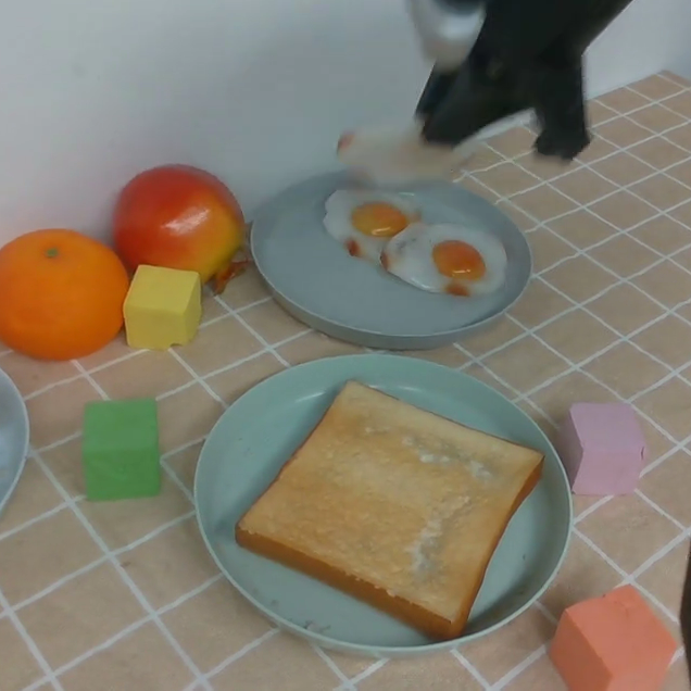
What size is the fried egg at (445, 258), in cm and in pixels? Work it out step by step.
Actual size ≈ 8.3 cm
Edge pixels: (383, 250), (505, 266)
Size in the image = sqrt((505 - 383)^2 + (266 - 250)^2) = 123 px
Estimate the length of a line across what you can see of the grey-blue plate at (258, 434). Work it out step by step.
Actual size ≈ 18.6 cm
Edge pixels: (197, 505), (572, 505)
Size in the image = 572 - 197 = 375 px
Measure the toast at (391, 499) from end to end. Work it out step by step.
Actual size ≈ 11.1 cm
Edge pixels: (294, 454), (494, 548)
Size in the image = sqrt((494 - 294)^2 + (548 - 454)^2) = 221 px
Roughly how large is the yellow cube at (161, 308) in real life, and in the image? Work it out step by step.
Actual size ≈ 4.8 cm
Edge pixels: (159, 349), (165, 267)
Size in the image = sqrt((165 - 159)^2 + (349 - 267)^2) = 82 px
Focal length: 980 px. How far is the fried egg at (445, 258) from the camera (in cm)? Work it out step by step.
Distance from the camera = focal length * actual size / size in the image = 980 * 8.3 / 123 = 66.1 cm
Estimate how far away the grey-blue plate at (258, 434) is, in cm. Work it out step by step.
Distance from the camera = focal length * actual size / size in the image = 980 * 18.6 / 375 = 48.6 cm
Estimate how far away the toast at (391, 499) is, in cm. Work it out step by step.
Distance from the camera = focal length * actual size / size in the image = 980 * 11.1 / 221 = 49.2 cm
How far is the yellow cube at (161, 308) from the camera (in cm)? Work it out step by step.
Distance from the camera = focal length * actual size / size in the image = 980 * 4.8 / 82 = 57.4 cm
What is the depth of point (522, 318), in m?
0.635
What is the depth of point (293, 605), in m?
0.449
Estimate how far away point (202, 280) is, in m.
0.597
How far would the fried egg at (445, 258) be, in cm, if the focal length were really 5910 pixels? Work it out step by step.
Distance from the camera = focal length * actual size / size in the image = 5910 * 8.3 / 123 = 398.8 cm
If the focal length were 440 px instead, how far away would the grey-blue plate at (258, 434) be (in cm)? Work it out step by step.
Distance from the camera = focal length * actual size / size in the image = 440 * 18.6 / 375 = 21.8 cm
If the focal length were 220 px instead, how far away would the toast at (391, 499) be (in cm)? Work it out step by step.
Distance from the camera = focal length * actual size / size in the image = 220 * 11.1 / 221 = 11.0 cm
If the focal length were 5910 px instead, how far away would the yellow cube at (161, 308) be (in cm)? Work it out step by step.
Distance from the camera = focal length * actual size / size in the image = 5910 * 4.8 / 82 = 346.0 cm
